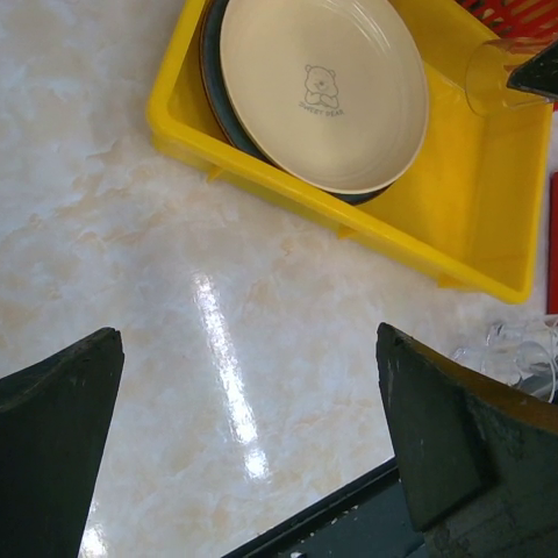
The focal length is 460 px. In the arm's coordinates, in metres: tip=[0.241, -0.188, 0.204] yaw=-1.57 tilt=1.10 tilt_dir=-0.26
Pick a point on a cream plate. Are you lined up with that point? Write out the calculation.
Cream plate: pixel (324, 74)
Spot straight below the gripper: (131, 347)
Gap right in the image ≈ 0.150 m
Gap up in the image ≈ 0.234 m
Image right, in the arm's axes = (cos(yaw), sin(yaw)) = (cos(-1.57), sin(-1.57)) = (0.001, -1.000)
Image up, in the arm's axes = (-sin(yaw), cos(yaw)) = (1.000, 0.001)
Move = gap right × image right + gap up × image up = 0.150 × (0.001, -1.000) + 0.234 × (1.000, 0.001) = (0.234, -0.150) m
Target = tip + move = (0.241, -0.188) + (0.234, -0.150) = (0.475, -0.338) m
Length of the move = √(0.234² + (-0.150)²) = 0.278 m
Lined up (within 0.02 m)? 0.278 ≥ 0.02, so no
